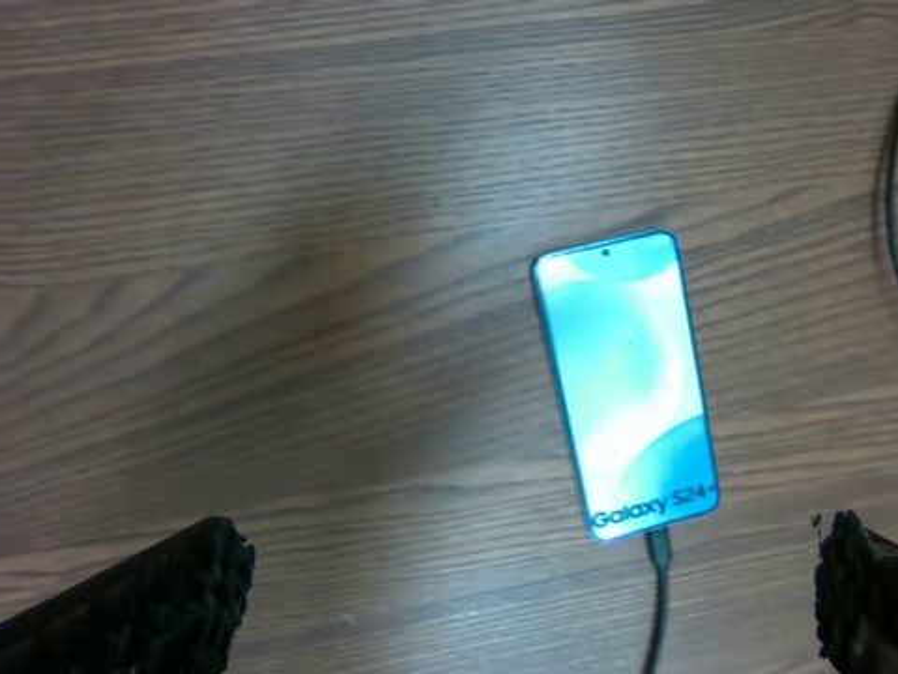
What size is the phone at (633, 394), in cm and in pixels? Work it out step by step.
Physical size ≈ 15.8 cm
Opposite edges: (600, 241), (662, 527)
Size in pixels = √((662 - 600)² + (527 - 241)²) = 293 px
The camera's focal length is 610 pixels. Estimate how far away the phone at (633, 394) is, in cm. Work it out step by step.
Depth = focal length × physical size / size in pixels = 610 × 15.8 / 293 = 32.9 cm
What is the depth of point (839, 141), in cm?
32.3
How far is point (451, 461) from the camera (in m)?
0.32
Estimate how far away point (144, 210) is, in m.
0.28
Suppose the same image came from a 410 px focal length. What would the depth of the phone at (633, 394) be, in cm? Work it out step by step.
Depth = focal length × physical size / size in pixels = 410 × 15.8 / 293 = 22.1 cm
